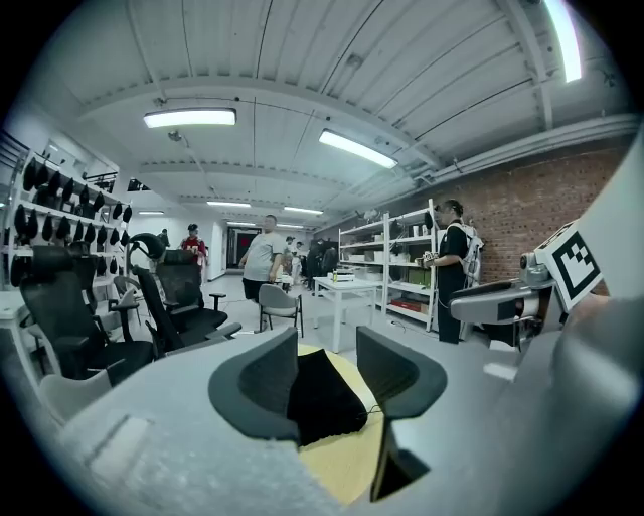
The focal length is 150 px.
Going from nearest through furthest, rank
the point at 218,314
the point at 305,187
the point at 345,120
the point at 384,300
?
the point at 218,314 → the point at 345,120 → the point at 384,300 → the point at 305,187

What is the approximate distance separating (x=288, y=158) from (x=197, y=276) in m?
2.443

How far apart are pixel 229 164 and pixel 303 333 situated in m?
3.372

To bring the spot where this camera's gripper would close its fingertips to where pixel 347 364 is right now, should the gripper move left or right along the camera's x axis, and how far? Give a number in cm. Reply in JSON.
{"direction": "right", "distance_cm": 7.4}

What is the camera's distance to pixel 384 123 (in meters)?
1.545

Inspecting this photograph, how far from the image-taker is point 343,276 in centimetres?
192.6

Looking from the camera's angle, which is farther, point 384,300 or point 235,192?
point 235,192

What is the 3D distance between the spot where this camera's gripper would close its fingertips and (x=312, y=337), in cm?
210.7

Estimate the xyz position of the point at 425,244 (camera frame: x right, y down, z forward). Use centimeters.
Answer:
(196.6, -17.4, 265.4)

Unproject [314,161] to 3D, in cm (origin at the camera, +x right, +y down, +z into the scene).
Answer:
(-19.0, -174.2, 263.5)

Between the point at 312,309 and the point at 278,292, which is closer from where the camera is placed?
the point at 278,292

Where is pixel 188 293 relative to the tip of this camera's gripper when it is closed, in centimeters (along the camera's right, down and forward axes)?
(-152.0, 39.8, 122.3)

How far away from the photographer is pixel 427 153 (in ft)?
6.226

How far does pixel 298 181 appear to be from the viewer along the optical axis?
3090mm

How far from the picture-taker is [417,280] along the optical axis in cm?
244.8

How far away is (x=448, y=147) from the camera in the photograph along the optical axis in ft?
5.682

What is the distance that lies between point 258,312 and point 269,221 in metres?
1.794

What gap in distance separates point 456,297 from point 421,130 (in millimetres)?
2552

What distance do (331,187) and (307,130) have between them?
1.634m

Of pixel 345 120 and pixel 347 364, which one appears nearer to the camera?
pixel 347 364

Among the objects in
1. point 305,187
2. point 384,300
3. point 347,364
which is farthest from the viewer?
point 305,187

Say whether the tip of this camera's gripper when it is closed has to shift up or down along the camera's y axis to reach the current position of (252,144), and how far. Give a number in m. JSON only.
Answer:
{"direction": "up", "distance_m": 1.846}

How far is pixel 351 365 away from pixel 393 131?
2469 millimetres

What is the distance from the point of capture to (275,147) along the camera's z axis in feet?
7.208

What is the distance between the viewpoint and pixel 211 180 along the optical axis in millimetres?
3013

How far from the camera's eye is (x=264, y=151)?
7.465 ft

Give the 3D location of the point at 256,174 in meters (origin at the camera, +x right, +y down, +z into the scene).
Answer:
(-1.391, -1.599, 2.746)
